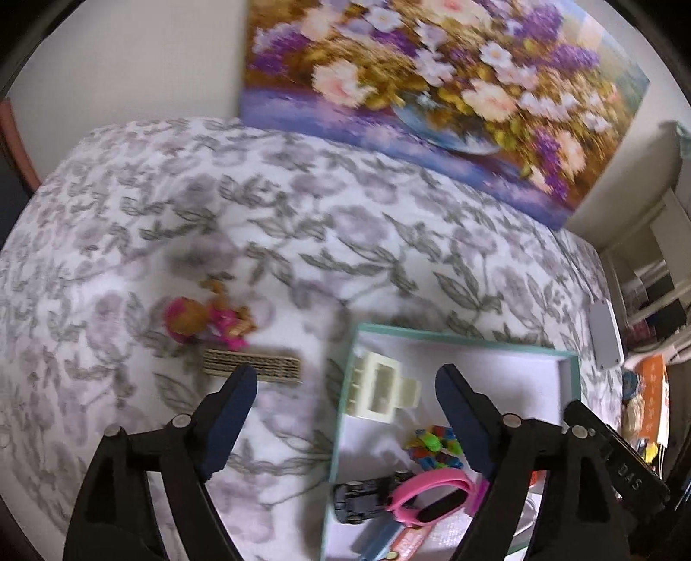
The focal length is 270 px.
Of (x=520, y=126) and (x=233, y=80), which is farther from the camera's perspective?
(x=233, y=80)

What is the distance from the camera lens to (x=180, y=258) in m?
0.231

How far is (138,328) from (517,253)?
1.517 feet

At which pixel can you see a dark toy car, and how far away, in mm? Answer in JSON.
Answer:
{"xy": [362, 496], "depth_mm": 148}

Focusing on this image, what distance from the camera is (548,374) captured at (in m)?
0.246

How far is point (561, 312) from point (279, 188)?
0.423 metres

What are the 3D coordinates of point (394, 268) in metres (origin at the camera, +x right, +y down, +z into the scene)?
(0.052, -0.029, 0.271)

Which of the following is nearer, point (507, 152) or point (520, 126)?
point (520, 126)

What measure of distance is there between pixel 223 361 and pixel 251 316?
4.3 centimetres

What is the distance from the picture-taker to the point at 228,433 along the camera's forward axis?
7.7 cm

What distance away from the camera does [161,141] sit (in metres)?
0.313

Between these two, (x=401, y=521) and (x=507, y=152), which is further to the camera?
(x=507, y=152)

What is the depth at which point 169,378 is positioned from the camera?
0.619 feet

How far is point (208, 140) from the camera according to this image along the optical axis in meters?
0.321

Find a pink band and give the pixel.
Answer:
(432, 496)

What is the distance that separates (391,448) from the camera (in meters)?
0.194

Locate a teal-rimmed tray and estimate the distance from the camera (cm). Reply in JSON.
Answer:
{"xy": [467, 340], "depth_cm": 22.0}

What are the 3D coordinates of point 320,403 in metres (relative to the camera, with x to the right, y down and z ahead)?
(-0.020, 0.088, 0.205)

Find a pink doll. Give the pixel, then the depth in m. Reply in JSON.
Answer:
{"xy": [202, 322], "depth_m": 0.189}

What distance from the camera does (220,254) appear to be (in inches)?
9.66

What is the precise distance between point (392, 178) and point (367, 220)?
0.106 meters

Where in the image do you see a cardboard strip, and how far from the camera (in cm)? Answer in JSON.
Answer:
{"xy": [277, 367], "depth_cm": 19.8}
